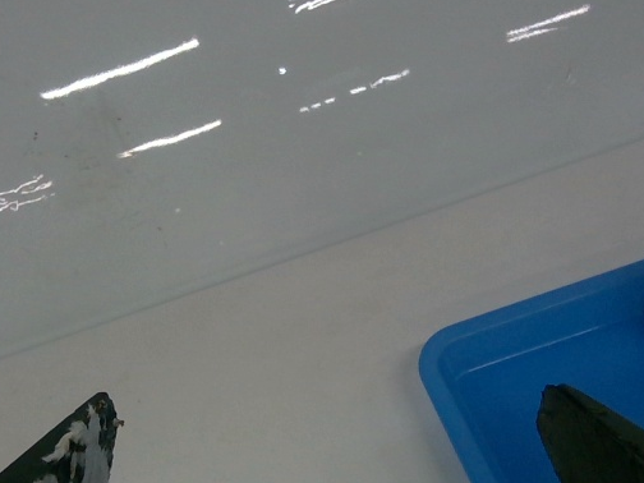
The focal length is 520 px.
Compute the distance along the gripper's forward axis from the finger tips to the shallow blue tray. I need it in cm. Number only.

22.6

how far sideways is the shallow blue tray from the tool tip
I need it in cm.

right 20.5

